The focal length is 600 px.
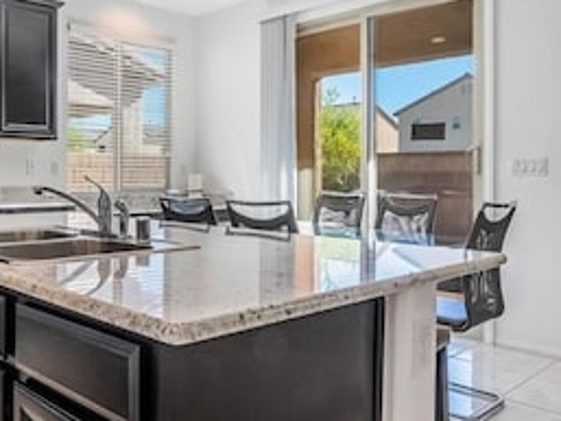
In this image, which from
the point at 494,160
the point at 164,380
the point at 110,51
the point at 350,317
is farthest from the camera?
the point at 110,51

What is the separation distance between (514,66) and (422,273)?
311 centimetres

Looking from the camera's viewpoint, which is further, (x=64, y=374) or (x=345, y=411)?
(x=345, y=411)

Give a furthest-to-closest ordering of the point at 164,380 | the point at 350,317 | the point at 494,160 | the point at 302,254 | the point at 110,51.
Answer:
the point at 110,51, the point at 494,160, the point at 302,254, the point at 350,317, the point at 164,380

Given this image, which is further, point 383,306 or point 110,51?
point 110,51

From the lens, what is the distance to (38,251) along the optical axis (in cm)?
178

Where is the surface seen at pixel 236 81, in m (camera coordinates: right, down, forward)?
(-0.46, -1.26, 5.81)

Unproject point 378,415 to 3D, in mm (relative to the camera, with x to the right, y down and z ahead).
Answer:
(204, 453, 1423)

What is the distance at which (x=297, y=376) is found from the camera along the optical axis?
1.19 meters

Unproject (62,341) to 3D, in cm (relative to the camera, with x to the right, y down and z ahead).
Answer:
(-41, 24, 109)

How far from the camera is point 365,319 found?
136cm

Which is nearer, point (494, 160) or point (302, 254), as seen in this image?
point (302, 254)

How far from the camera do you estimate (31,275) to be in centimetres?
116

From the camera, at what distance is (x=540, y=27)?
3960 millimetres

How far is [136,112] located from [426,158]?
8.87 feet

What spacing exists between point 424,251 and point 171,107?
4560mm

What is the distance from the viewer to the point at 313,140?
5386mm

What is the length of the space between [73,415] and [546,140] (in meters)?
3.58

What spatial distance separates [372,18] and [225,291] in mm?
4189

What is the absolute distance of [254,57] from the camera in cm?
565

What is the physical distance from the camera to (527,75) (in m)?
4.03

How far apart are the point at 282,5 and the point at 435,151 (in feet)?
6.26

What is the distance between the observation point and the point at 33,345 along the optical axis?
3.82ft
